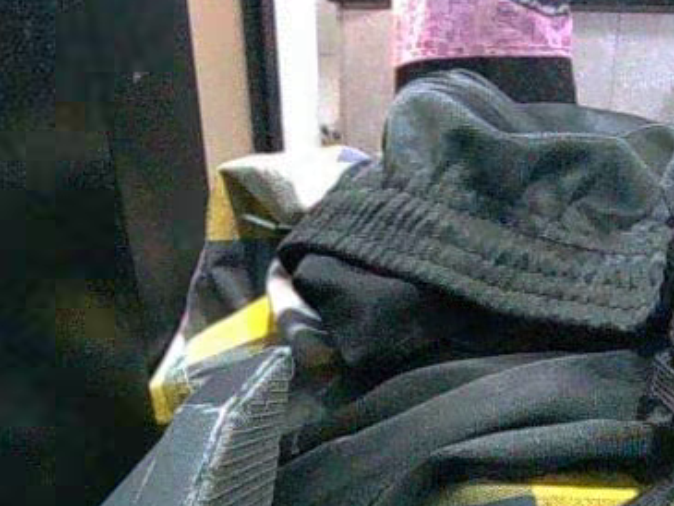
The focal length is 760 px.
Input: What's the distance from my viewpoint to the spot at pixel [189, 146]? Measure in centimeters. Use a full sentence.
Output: The spot at pixel [189, 146] appears at a camera distance of 40.8 centimeters.
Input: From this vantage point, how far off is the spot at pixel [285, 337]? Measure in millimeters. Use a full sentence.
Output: From the viewpoint of this photo, the spot at pixel [285, 337] is 221 millimeters away.
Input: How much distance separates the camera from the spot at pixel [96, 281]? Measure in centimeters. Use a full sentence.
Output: Relative to the camera, the spot at pixel [96, 281] sits at a depth of 32.9 centimeters.
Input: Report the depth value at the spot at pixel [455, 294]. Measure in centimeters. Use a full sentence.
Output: The camera sees the spot at pixel [455, 294] at a depth of 20.3 centimeters.
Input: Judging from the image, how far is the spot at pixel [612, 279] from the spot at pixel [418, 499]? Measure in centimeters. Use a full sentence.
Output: The vector from the spot at pixel [612, 279] to the spot at pixel [418, 499] has a length of 7.7 centimeters.
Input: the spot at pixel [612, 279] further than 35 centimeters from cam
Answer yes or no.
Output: no
